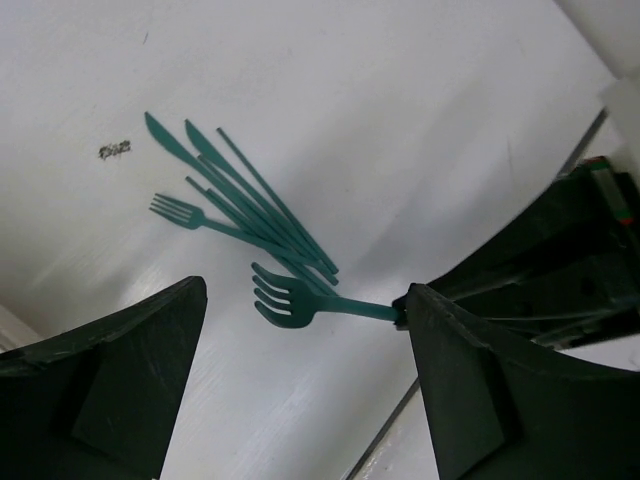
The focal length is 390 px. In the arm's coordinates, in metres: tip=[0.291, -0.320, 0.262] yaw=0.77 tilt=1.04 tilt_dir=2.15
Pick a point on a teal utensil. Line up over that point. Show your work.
Teal utensil: at (278, 202)
Spot straight below the gripper: (239, 290)
Gap right in the image ≈ 0.036 m
Gap up in the image ≈ 0.089 m
Image right, in the arm's axes = (cos(yaw), sin(yaw)) = (cos(0.77), sin(0.77)) = (0.718, 0.696)
Image up, in the arm's axes = (-sin(yaw), cos(yaw)) = (-0.696, 0.718)
Move = gap right × image right + gap up × image up = 0.036 × (0.718, 0.696) + 0.089 × (-0.696, 0.718) = (-0.036, 0.089) m
Goal = tip + move = (0.291, -0.320) + (-0.036, 0.089) = (0.255, -0.231) m
Length of the move = √((-0.036)² + 0.089²) = 0.096 m
Lined up to begin with (within 0.02 m)? 0.096 ≥ 0.02, so no
